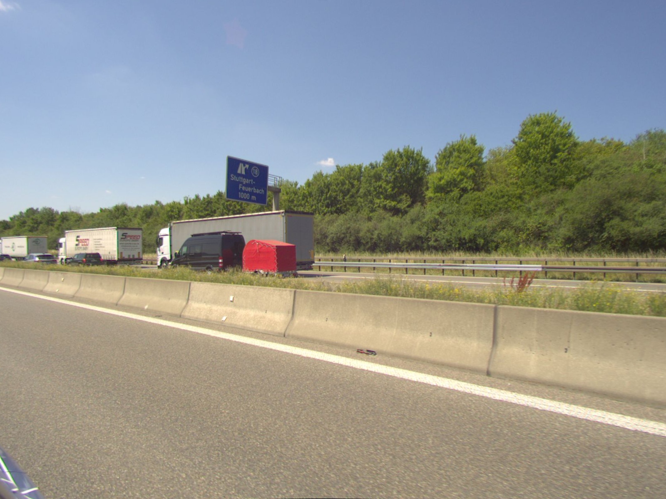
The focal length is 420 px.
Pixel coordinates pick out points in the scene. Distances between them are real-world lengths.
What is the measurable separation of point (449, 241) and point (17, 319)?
32.0m

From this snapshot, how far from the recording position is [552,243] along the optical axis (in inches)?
1254

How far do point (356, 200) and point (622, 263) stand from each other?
35.0 meters

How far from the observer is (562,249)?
31.3 m

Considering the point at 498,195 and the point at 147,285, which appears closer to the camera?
the point at 147,285

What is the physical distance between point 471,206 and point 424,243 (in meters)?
5.33

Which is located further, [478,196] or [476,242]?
[478,196]

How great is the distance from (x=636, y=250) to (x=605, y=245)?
6.00ft

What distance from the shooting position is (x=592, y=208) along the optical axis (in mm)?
29516

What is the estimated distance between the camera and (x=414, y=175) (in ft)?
159

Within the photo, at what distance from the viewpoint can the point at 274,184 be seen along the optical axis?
128 feet

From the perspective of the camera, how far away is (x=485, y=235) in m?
34.9

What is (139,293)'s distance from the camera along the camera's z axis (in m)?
11.1

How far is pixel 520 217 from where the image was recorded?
114 ft

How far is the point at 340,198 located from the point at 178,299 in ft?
145

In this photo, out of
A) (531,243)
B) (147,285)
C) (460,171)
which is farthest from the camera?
(460,171)

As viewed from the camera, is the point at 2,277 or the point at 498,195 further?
the point at 498,195

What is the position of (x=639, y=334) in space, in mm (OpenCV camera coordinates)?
(3024, 816, 4157)

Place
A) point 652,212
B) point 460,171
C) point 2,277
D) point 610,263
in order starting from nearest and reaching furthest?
point 2,277
point 610,263
point 652,212
point 460,171

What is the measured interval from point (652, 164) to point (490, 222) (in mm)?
12489

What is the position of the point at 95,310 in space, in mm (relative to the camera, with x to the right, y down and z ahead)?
(-6373, 1575, 11036)

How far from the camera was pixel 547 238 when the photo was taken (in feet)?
108

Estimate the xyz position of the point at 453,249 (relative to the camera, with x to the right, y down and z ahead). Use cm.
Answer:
(1053, 1, 3669)
